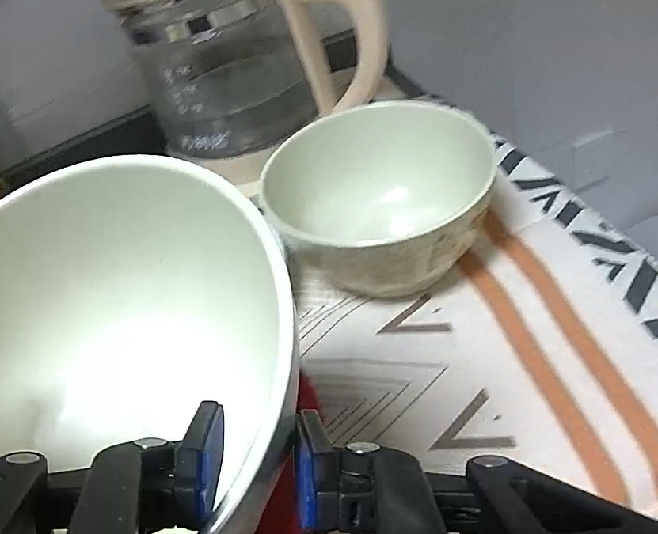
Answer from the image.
Q: Given the patterned tablecloth located at 519,356 and the smaller pale green bowl located at 377,191, return the one farther from the camera.
A: the smaller pale green bowl
Q: I want to know how far the spot at pixel 388,270 is from the camera.
A: 0.347 meters
Q: How far away from the viewer does the spot at pixel 602,240 sit?
A: 0.379 meters
Q: What distance is the spot at pixel 580,515 from the camera at?
A: 0.073 meters
